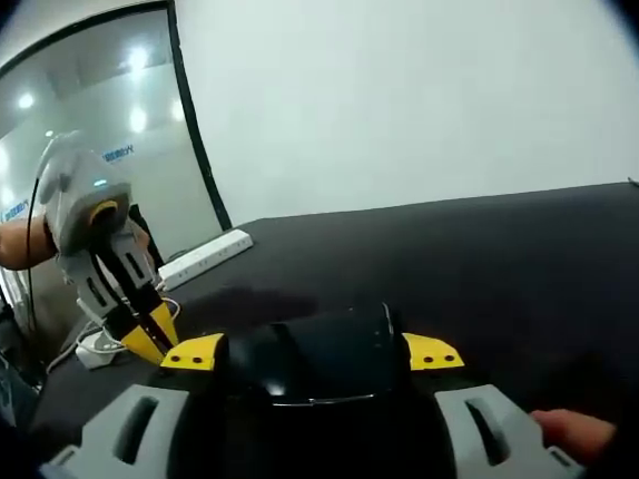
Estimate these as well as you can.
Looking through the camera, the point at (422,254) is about 20.6 centimetres away.
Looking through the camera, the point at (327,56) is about 35.5 centimetres away.
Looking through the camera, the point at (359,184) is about 46.0 centimetres away.
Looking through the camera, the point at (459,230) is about 22.1 centimetres away.
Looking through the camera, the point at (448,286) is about 14.6 centimetres away.
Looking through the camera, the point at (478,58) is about 19.1 centimetres away.
